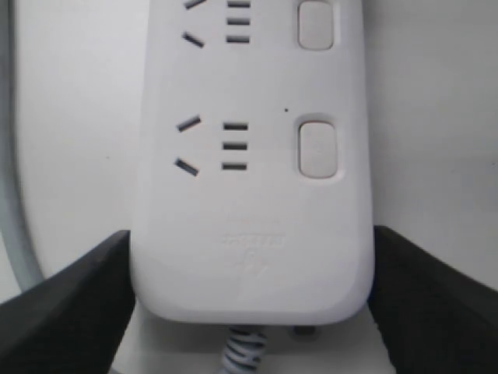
The width of the switch at (317,149) is 1.1 centimetres.
The real-world length of the switch at (317,149) comes to approximately 1.7 centimetres.
Going straight from the power strip at (249,195) to the switch at (317,149) covers 2.4 centimetres.
From the lens, the switch at (317,149) is about 11.2 centimetres away.
